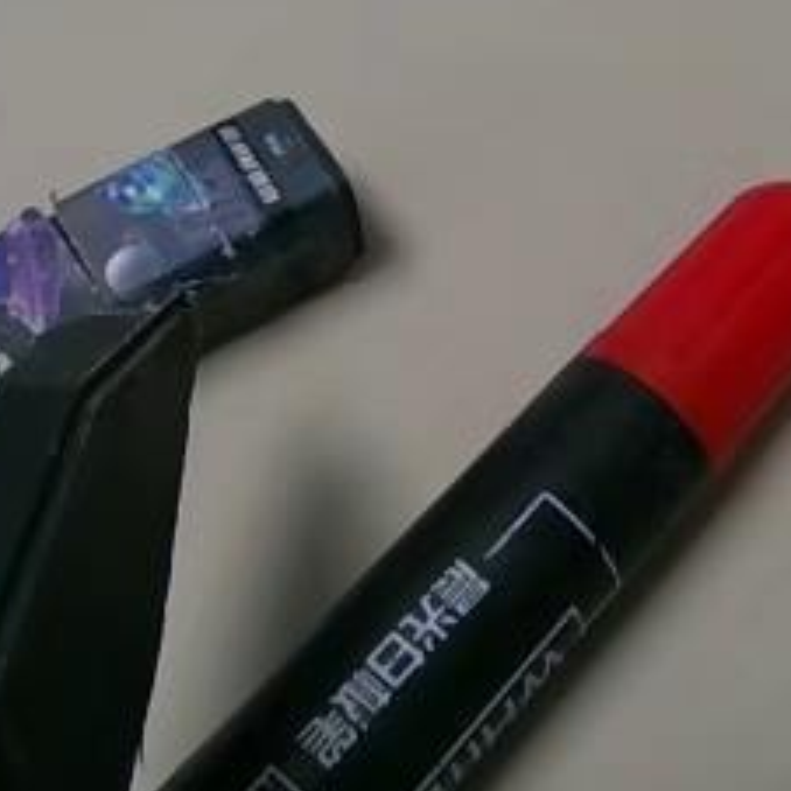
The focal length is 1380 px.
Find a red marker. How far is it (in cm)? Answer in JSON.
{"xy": [512, 554], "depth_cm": 11.4}
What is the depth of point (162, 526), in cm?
10.6
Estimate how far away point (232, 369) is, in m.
0.143
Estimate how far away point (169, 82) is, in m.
0.163
